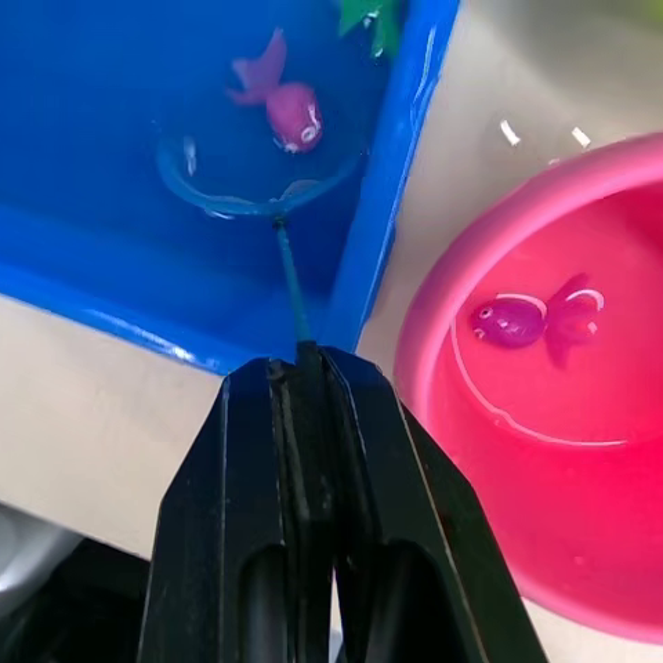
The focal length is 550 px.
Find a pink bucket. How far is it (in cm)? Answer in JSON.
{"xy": [659, 582], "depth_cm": 13.7}
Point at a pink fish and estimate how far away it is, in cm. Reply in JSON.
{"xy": [293, 116], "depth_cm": 18.4}
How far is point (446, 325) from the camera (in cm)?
12.5
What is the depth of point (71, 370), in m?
0.275
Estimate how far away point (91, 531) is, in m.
0.302
